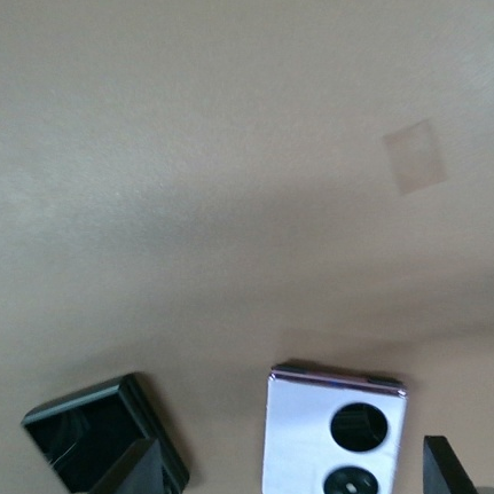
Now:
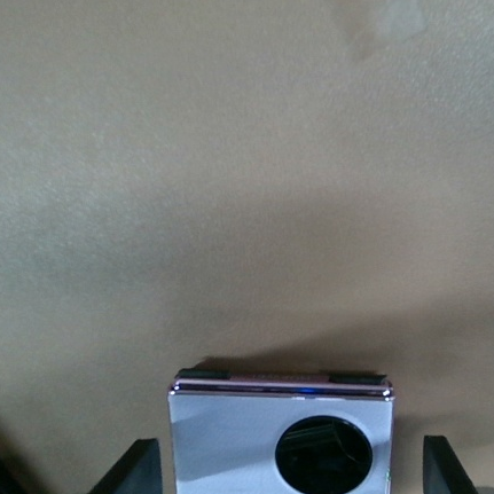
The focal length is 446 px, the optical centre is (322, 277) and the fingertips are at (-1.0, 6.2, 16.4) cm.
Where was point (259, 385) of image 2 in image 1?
[324, 379]
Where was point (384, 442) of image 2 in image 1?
[397, 423]
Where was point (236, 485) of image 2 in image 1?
[303, 439]
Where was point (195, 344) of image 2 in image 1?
[285, 349]
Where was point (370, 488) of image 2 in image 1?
[386, 451]
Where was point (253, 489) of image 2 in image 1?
[313, 443]
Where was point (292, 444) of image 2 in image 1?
[340, 417]
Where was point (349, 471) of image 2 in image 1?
[373, 438]
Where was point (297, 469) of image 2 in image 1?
[341, 433]
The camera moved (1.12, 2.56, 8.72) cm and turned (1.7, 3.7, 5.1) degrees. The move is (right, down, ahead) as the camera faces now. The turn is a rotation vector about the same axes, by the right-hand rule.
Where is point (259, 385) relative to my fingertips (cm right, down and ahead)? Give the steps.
Same point in image 1: (324, 379)
Lens distortion: small
Without the rotation = (324, 379) rotated by (-1.7, -3.7, -5.1) degrees = (305, 394)
Shift in x = 305 - 259 = 46 px
Pixels from centre = 305 - 322 = -17 px
Depth = (focal length * move right - pixels from centre * move ahead) / shift = (446 * 1.12 - (-17) * 8.72) / 46 = (499.52 - (-148.24)) / 46 = 647.76 / 46 = 14.1 cm
Right of the camera = (x - centre x) * depth / focal length = (259 - 322) * 14.1 / 446 = -2.0 cm
Down from the camera = (y - centre y) * depth / focal length = (385 - 277) * 14.1 / 446 = 3.4 cm
From the fingertips = (right, down, depth) - fingertips = (-2.0, 3.4, 14.1) - (-1.0, 6.2, 16.4) = (-1.0, -2.8, -2.3) cm
Between the fingers? no
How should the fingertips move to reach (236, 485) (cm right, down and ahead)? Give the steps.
Same point in image 1: (303, 439)
Lens distortion: small
Without the rotation = (303, 439) rotated by (-1.7, -3.7, -5.1) degrees = (289, 457)
Shift in x = 289 - 236 = 53 px
Pixels from centre = 289 - 322 = -33 px
Depth = (focal length * move right - pixels from centre * move ahead) / shift = (446 * 1.12 - (-33) * 8.72) / 53 = (499.52 - (-287.76)) / 53 = 787.28 / 53 = 14.9 cm
Right of the camera = (x - centre x) * depth / focal length = (236 - 322) * 14.9 / 446 = -2.9 cm
Down from the camera = (y - centre y) * depth / focal length = (485 - 277) * 14.9 / 446 = 6.9 cm
From the fingertips = (right, down, depth) - fingertips = (-2.9, 6.9, 14.9) - (-1.0, 6.2, 16.4) = (-1.9, 0.7, -1.5) cm
Between the fingers? yes
